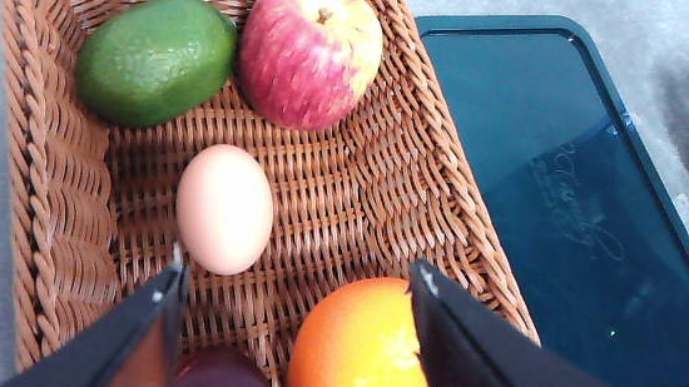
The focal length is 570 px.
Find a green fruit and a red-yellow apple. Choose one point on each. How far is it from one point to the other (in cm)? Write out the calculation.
Green fruit: pixel (157, 59), depth ≈ 25.1 cm
Red-yellow apple: pixel (310, 50), depth ≈ 25.9 cm
Gap in the image plane ≈ 6.8 cm
Depth gap = 25.9 − 25.1 = 0.8 cm
Total distance = √(gap in the image plane² + depth gap²) = √(6.8² + 0.8²) = 6.8 cm
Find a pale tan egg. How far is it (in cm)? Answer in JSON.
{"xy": [223, 208], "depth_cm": 24.3}
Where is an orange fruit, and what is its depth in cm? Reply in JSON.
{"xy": [363, 370], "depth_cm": 21.2}
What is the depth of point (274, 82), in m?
0.270
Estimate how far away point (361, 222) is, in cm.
30.3
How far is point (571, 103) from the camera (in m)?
0.404
